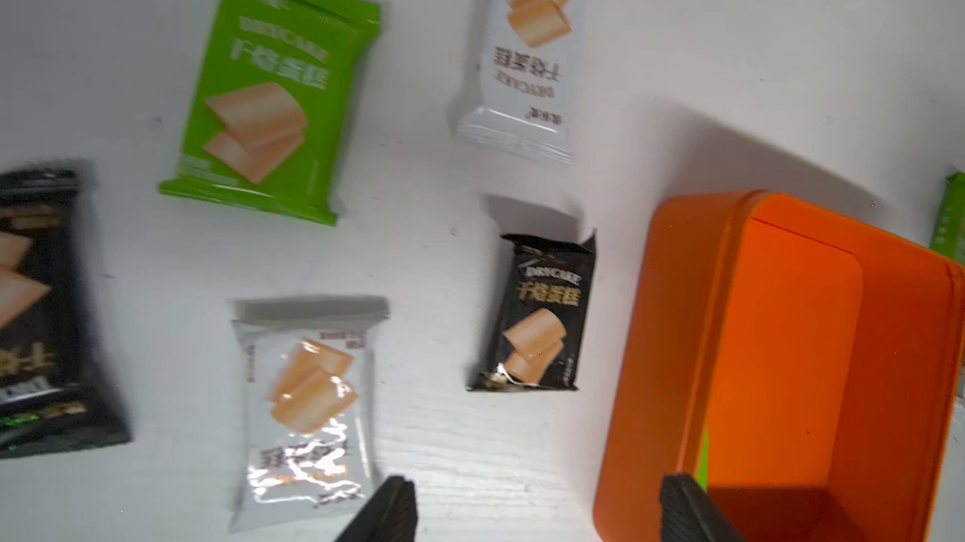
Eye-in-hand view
A card covers exactly one half of the image, left or right. Which half must it be if the green cookie packet at pixel (294, 36) is hidden? Return JSON.
Answer:
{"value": "left"}
If a sheet were pulled sideways across the picture so it covered the black packet at pixel (532, 355) before the green cookie packet at pixel (294, 36), which side would it come from, right or left? Return JSON.
Answer:
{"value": "right"}
If you crop this photo from the bottom edge upward, is the black packet at pixel (532, 355) the last of the two to be cut away, compared with the white packet at pixel (520, 120)? Return JSON.
Answer:
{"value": "no"}
